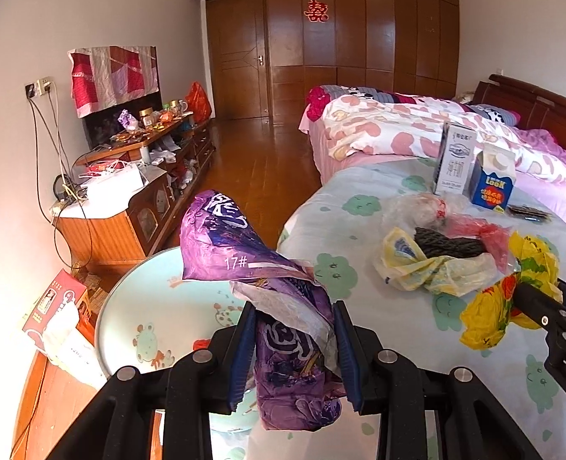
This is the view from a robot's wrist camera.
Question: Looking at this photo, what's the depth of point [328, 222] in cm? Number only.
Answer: 32.5

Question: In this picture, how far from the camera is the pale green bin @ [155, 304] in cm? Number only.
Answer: 32.0

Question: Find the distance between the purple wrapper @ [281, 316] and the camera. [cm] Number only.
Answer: 10.3

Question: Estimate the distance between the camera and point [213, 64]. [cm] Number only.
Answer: 323.2

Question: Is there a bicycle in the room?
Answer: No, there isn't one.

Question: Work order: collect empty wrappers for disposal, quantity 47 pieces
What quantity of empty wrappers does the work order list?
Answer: The work order lists 47 pieces.

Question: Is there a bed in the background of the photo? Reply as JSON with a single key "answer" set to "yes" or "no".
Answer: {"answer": "yes"}

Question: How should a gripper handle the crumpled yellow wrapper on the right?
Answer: Pinch it gently to avoid tearing it.

